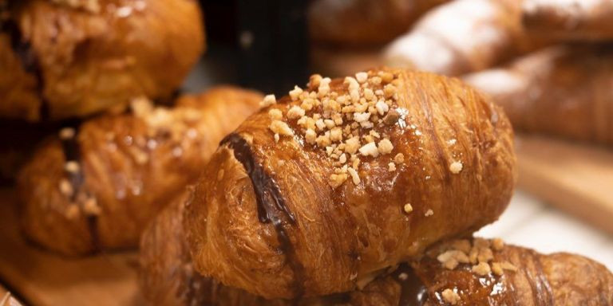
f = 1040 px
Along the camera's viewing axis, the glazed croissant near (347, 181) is 37.6 centimetres out.
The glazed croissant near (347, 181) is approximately 7.5 centimetres in width.
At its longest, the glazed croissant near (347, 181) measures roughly 12.5 centimetres.
